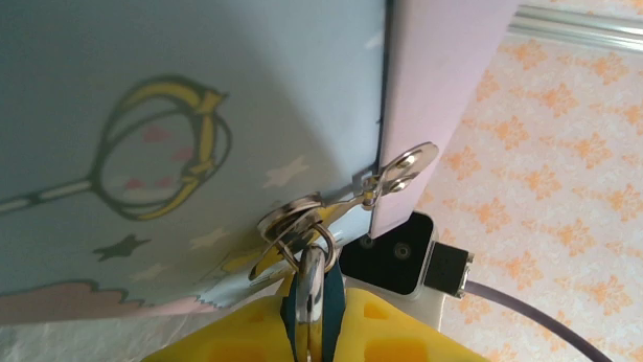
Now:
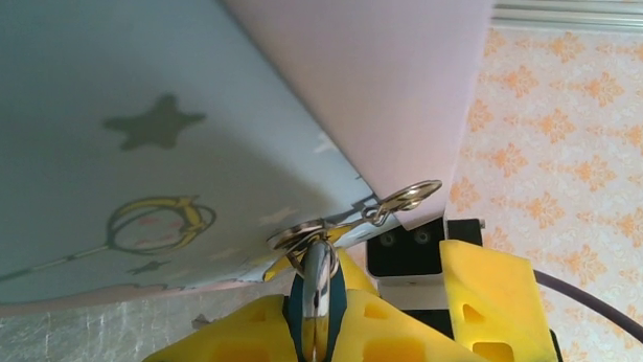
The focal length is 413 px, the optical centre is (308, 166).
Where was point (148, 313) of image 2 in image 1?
[50, 354]
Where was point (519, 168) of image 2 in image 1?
[472, 172]
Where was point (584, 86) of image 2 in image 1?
[542, 95]
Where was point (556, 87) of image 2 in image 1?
[516, 94]
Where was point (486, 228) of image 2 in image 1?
[436, 229]
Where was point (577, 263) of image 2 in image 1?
[517, 268]
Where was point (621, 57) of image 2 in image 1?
[579, 69]
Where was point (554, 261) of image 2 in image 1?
[496, 265]
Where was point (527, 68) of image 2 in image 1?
[490, 72]
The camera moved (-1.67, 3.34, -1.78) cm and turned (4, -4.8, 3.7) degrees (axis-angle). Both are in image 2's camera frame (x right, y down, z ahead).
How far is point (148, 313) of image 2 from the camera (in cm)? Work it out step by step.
Match in image 1: (50, 354)
Lens distortion: small
Corrected for the turn = (50, 354) rotated by (-4, 4.8, -3.7) degrees = (101, 395)
Parallax in y = 395 - 313 = 82 px
Pixels from centre = 395 - 166 = 229 px
Depth = (focal length * move down - pixels from centre * move ahead) / parallax = (413 * 3.34 - 229 * (-1.78)) / 82 = (1379.42 - (-407.62)) / 82 = 1787.04 / 82 = 21.8 cm
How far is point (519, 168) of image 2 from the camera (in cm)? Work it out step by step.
Match in image 1: (472, 172)
Lens distortion: small
Corrected for the turn = (472, 172) rotated by (-4, 4.8, -3.7) degrees = (515, 189)
Parallax in y = 189 - 168 = 21 px
Pixels from centre = 189 - 166 = 23 px
Depth = (focal length * move down - pixels from centre * move ahead) / parallax = (413 * 3.34 - 23 * (-1.78)) / 21 = (1379.42 - (-40.94)) / 21 = 1420.36 / 21 = 67.6 cm
